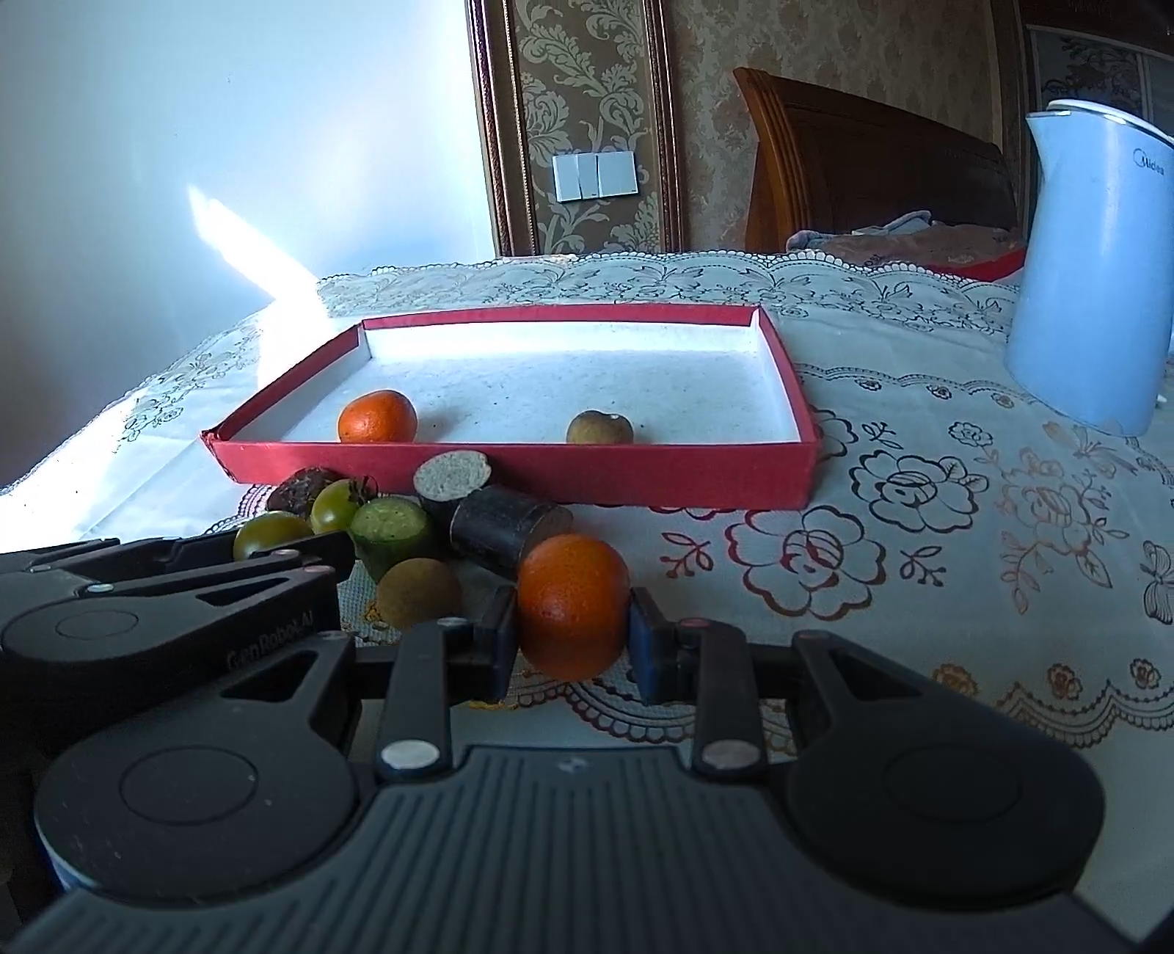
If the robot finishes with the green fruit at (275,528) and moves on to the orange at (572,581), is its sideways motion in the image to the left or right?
right

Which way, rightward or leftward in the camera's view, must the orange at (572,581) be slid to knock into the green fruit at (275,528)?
leftward

